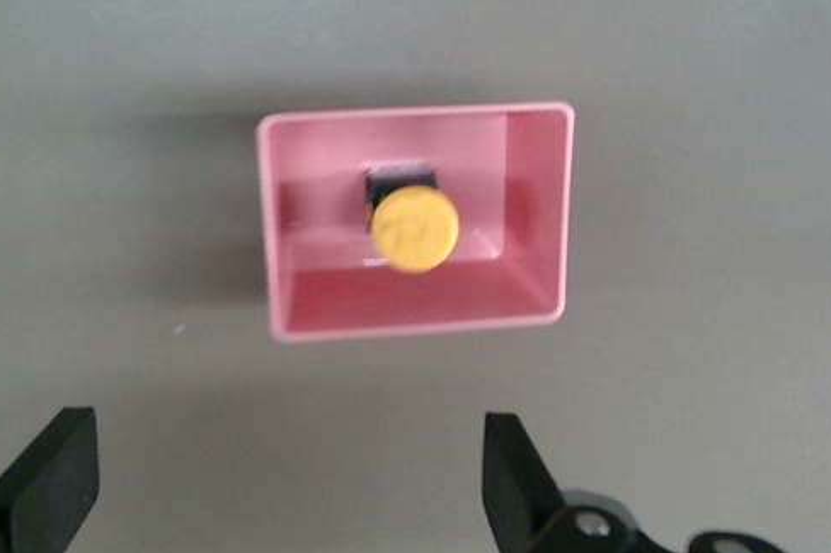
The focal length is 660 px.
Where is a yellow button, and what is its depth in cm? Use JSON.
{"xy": [416, 222], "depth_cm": 29.3}
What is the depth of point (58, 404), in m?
0.385
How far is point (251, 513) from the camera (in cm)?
41.3
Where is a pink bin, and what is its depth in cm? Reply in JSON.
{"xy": [499, 157], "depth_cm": 37.2}
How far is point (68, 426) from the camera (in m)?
0.137
